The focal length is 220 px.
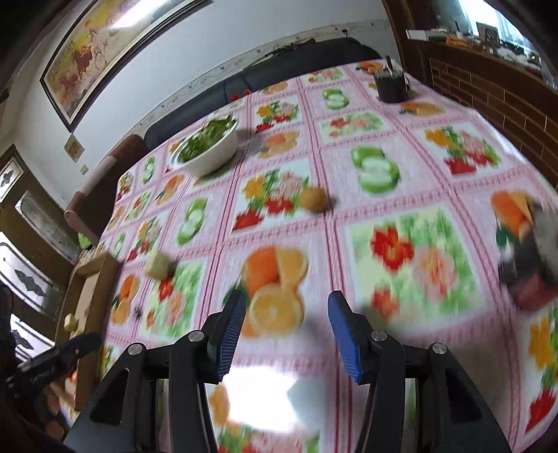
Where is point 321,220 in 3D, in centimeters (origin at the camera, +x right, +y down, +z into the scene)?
(3.4, -1.9, 19.9)

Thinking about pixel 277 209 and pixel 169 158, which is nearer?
pixel 277 209

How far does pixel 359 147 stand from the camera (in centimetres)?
23.9

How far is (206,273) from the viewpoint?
8.49 inches

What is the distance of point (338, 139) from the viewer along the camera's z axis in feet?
0.873

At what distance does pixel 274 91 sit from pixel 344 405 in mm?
542

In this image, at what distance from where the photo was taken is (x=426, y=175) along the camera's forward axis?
17.5cm

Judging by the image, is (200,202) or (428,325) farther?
(200,202)

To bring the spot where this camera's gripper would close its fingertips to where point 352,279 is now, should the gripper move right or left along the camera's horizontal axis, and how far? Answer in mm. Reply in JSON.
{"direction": "right", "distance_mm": 49}

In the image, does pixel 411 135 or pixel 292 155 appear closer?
pixel 411 135

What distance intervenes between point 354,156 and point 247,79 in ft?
4.284

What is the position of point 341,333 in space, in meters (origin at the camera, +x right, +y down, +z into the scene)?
(0.026, 0.042, 0.088)

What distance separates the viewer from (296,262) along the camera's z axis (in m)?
0.182

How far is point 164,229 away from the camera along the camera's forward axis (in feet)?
1.009

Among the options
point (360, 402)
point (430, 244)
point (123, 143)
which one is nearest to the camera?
point (360, 402)

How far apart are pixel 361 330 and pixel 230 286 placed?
0.460 ft

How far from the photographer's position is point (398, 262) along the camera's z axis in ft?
0.477

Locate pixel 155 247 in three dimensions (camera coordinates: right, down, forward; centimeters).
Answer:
(-20.0, 1.2, 29.0)

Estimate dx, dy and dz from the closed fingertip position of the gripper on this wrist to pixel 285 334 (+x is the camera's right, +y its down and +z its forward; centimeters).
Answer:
(-0.1, 3.3, 1.9)

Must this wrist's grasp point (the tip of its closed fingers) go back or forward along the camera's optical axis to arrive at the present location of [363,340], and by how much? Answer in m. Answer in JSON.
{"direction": "back", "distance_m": 0.056}

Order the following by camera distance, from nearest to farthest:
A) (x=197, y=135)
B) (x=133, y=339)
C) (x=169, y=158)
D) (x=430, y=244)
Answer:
(x=430, y=244)
(x=133, y=339)
(x=197, y=135)
(x=169, y=158)

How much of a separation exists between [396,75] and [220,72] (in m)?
1.506

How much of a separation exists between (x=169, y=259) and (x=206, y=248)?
0.057 metres

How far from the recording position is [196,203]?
308 millimetres

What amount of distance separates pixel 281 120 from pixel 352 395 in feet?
1.403

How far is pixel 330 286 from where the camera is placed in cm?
15.7

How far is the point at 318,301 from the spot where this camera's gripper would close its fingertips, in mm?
35
